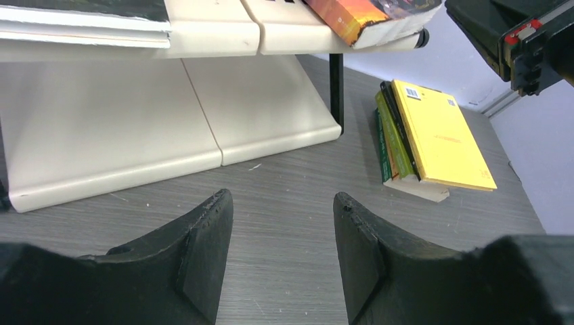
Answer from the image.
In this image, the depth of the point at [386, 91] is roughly 560 millimeters.
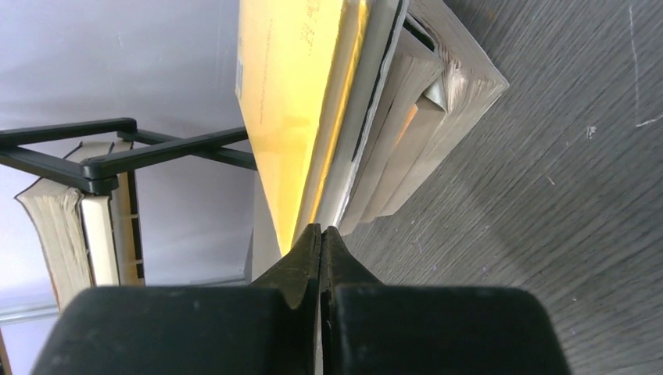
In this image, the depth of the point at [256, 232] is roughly 619 millimeters.
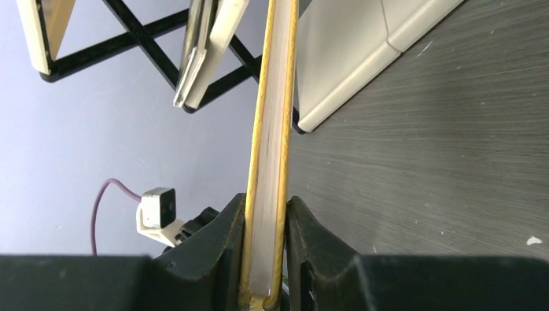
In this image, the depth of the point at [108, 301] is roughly 34 millimeters.
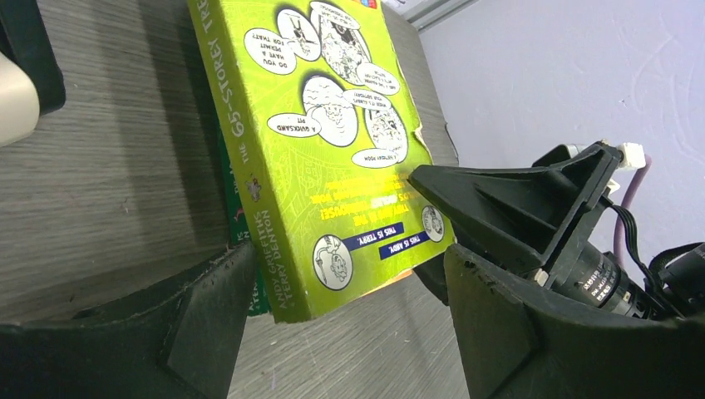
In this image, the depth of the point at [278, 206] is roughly 140 millimeters.
